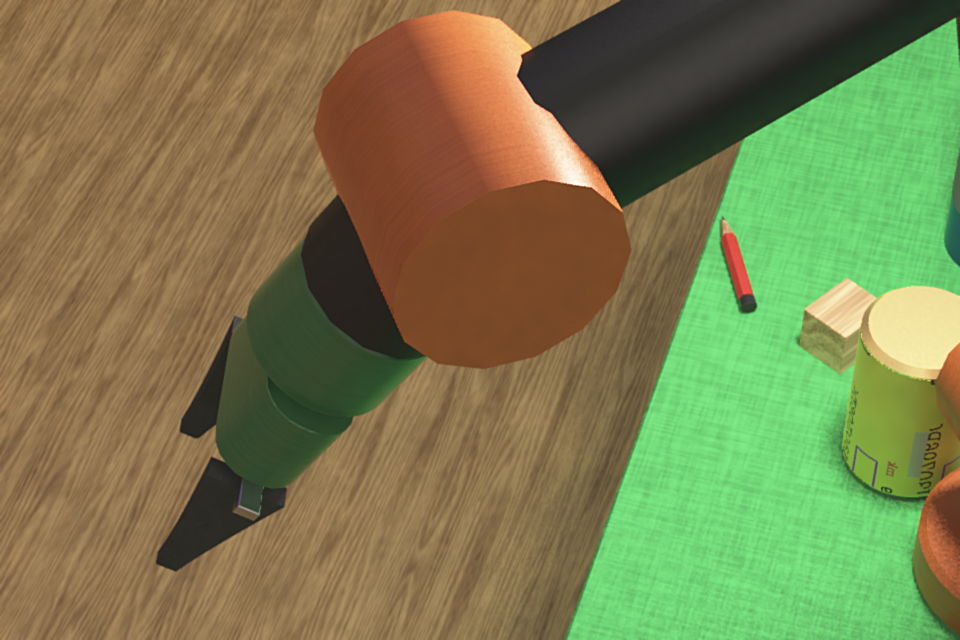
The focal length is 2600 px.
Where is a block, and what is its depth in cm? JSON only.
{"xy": [835, 325], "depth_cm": 159.4}
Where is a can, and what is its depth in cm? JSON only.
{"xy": [902, 393], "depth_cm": 147.7}
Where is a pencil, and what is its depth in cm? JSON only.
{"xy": [737, 269], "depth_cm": 166.2}
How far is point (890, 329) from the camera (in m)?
1.485
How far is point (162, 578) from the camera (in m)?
2.414
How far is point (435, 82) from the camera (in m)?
1.011
